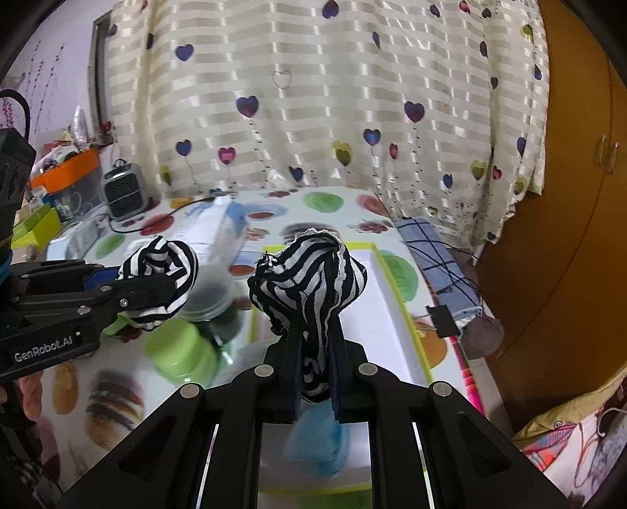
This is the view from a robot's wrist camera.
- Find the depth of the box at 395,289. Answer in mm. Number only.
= 254
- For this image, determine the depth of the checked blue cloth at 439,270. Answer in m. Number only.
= 0.585
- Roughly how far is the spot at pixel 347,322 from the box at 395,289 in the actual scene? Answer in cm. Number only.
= 6.5
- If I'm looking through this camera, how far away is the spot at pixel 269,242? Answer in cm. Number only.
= 38.3
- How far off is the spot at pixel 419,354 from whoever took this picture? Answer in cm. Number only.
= 19.1
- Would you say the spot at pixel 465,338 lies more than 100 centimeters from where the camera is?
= No
